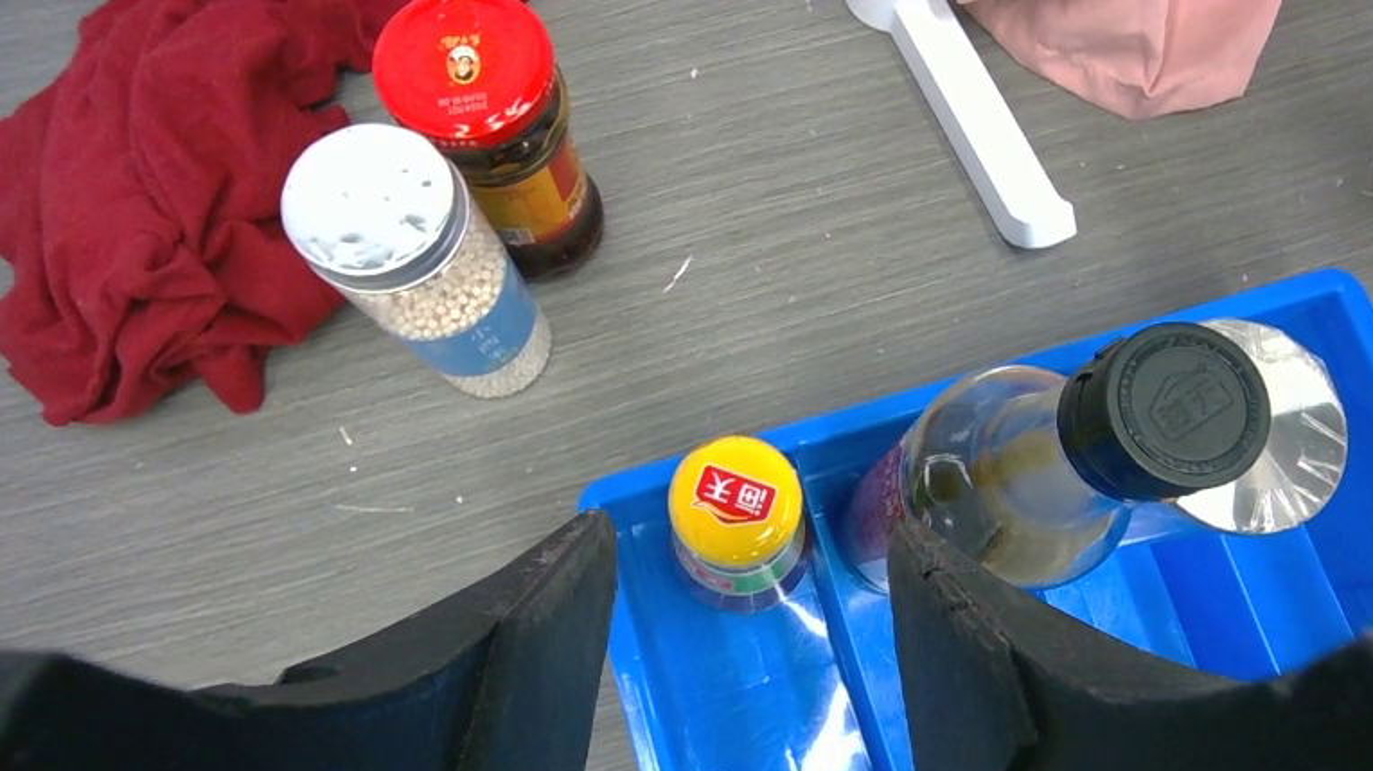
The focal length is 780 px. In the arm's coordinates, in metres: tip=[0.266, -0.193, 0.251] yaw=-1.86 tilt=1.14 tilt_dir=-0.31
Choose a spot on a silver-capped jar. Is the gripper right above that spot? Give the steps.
Silver-capped jar: at (389, 232)
Going straight down, the gripper lands at: (741, 555)
Gap right in the image ≈ -0.115 m
Gap up in the image ≈ 0.109 m
Image right, in the arm's axes = (cos(yaw), sin(yaw)) = (cos(-1.86), sin(-1.86)) = (-0.285, -0.958)
Image up, in the arm's axes = (-sin(yaw), cos(yaw)) = (0.958, -0.285)
Move = gap right × image right + gap up × image up = -0.115 × (-0.285, -0.958) + 0.109 × (0.958, -0.285) = (0.137, 0.079) m
Target = tip + move = (0.266, -0.193) + (0.137, 0.079) = (0.403, -0.114) m
Distance to move = √(0.137² + 0.079²) = 0.158 m
Lined up (within 0.02 m)? 0.158 ≥ 0.02, so no
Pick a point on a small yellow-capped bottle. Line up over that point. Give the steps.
Small yellow-capped bottle: at (732, 495)
Going straight down, the gripper lands at: (741, 555)
Gap right in the image ≈ -0.002 m
Gap up in the image ≈ 0.015 m
Image right, in the arm's axes = (cos(yaw), sin(yaw)) = (cos(-1.86), sin(-1.86)) = (-0.285, -0.958)
Image up, in the arm's axes = (-sin(yaw), cos(yaw)) = (0.958, -0.285)
Move = gap right × image right + gap up × image up = -0.002 × (-0.285, -0.958) + 0.015 × (0.958, -0.285) = (0.015, -0.002) m
Target = tip + move = (0.266, -0.193) + (0.015, -0.002) = (0.281, -0.195) m
Distance to move = √(0.015² + (-0.002)²) = 0.015 m
Lined up before moving (within 0.02 m)? 0.015 < 0.02, so yes
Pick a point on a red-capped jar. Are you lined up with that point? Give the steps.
Red-capped jar: at (468, 76)
Going straight down, the gripper lands at: (741, 555)
Gap right in the image ≈ -0.100 m
Gap up in the image ≈ 0.178 m
Image right, in the arm's axes = (cos(yaw), sin(yaw)) = (cos(-1.86), sin(-1.86)) = (-0.285, -0.958)
Image up, in the arm's axes = (-sin(yaw), cos(yaw)) = (0.958, -0.285)
Move = gap right × image right + gap up × image up = -0.100 × (-0.285, -0.958) + 0.178 × (0.958, -0.285) = (0.199, 0.045) m
Target = tip + move = (0.266, -0.193) + (0.199, 0.045) = (0.465, -0.148) m
Distance to move = √(0.199² + 0.045²) = 0.204 m
Lined up (within 0.02 m)? 0.204 ≥ 0.02, so no
